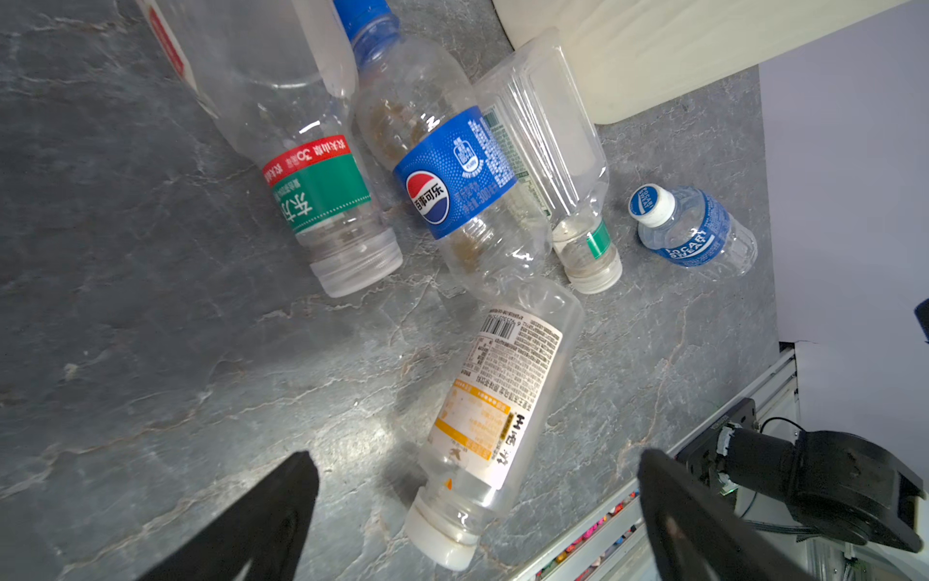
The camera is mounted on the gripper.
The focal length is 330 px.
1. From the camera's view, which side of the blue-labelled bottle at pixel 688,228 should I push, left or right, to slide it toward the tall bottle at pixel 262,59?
right
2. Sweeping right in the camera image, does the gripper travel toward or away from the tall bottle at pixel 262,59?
away from
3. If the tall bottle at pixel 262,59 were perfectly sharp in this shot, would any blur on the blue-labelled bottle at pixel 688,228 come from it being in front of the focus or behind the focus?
behind the focus
